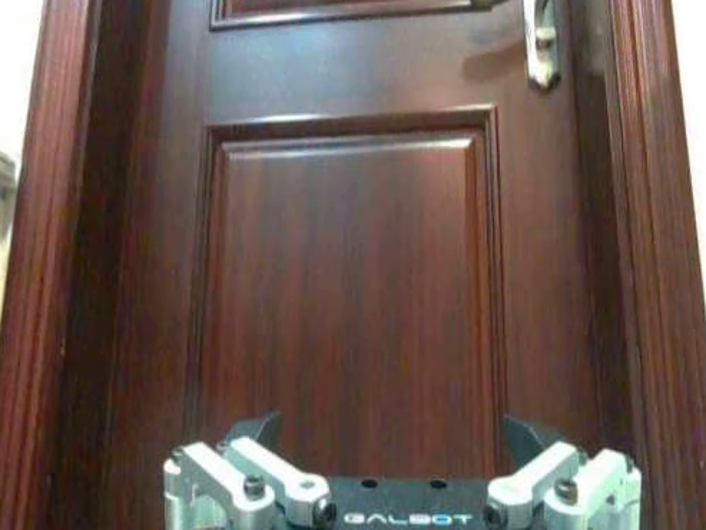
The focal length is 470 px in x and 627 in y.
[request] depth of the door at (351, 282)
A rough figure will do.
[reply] The camera is 660 mm from the door at (351, 282).
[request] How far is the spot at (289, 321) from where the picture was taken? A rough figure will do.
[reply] The depth is 664 mm.
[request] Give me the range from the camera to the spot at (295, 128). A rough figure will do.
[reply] Approximately 711 mm.
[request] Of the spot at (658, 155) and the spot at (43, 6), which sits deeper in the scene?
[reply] I'd go with the spot at (43, 6).
